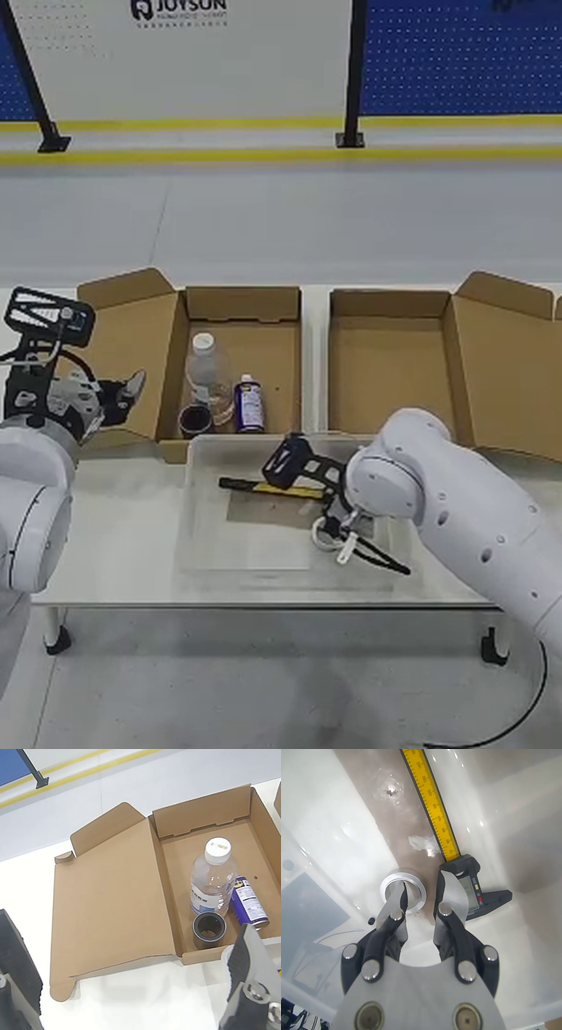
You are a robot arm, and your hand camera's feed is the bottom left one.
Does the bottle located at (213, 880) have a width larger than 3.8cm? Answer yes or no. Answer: yes
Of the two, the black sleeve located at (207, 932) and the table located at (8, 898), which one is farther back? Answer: the table
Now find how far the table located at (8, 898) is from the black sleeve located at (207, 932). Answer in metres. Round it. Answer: 0.51m
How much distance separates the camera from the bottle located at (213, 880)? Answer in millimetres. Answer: 303mm
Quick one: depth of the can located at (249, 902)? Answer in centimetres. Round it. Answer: 37cm
